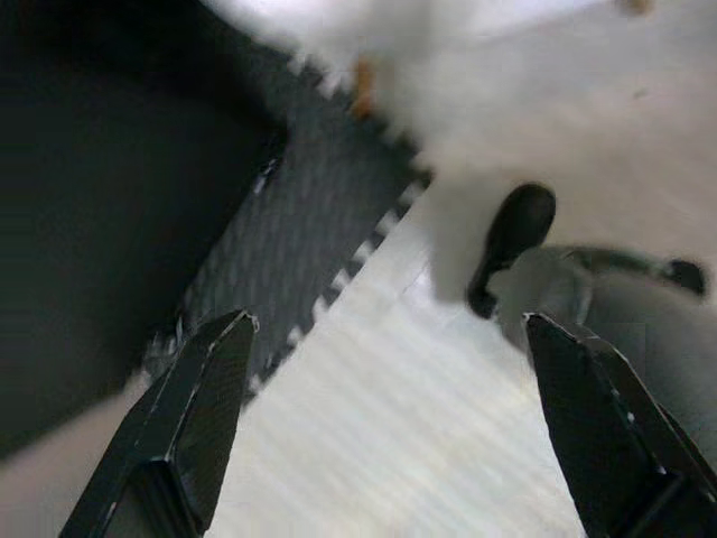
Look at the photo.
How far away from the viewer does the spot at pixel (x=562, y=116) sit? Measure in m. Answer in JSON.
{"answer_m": 0.580}
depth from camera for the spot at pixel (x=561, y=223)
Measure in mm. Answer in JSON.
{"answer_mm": 596}
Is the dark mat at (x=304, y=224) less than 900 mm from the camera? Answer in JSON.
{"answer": true}
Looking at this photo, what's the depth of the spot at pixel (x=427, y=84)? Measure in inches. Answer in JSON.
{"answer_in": 24.2}
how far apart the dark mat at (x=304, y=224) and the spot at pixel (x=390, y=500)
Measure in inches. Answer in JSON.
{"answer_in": 17.1}
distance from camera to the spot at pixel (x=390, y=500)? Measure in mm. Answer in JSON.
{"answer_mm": 688}
